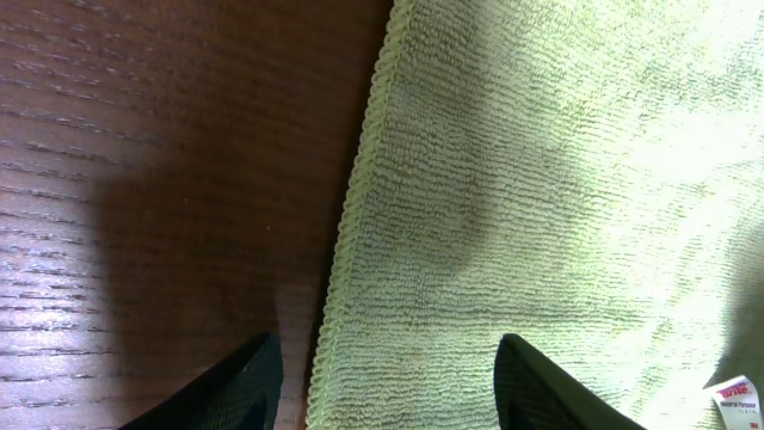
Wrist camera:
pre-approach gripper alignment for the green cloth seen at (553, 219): Right by 6.0 cm and up by 1.1 cm
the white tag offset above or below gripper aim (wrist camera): Down by 11.1 cm
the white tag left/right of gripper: Right
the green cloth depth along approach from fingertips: 5.1 cm
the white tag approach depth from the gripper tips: 7.8 cm
